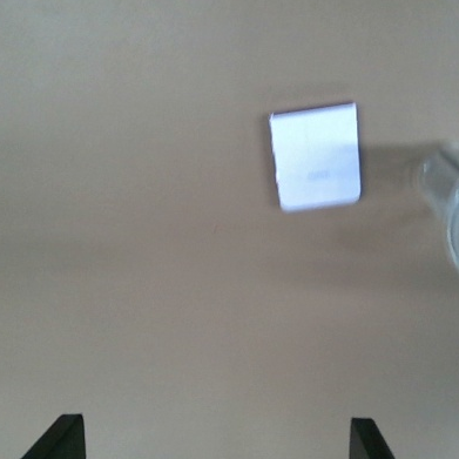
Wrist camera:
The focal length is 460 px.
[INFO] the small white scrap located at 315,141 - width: 7.4cm
